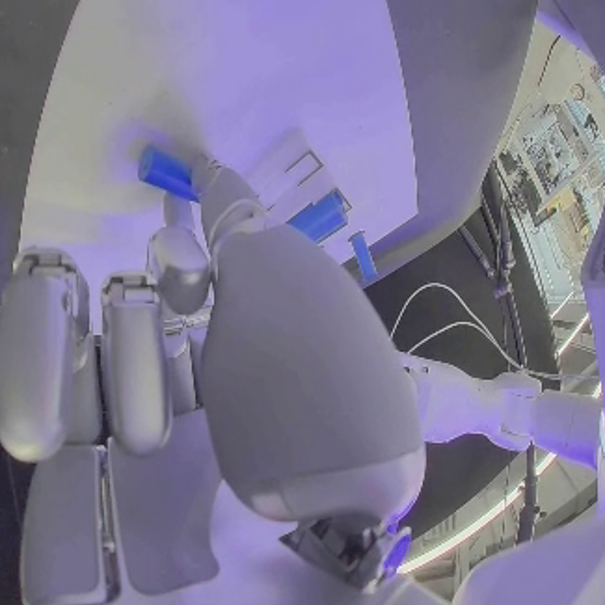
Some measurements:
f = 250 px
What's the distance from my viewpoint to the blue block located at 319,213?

approximately 16.2 cm

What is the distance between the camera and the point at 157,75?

approximately 6.4 cm

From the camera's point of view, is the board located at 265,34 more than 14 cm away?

no

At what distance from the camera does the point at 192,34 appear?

approximately 5.9 cm

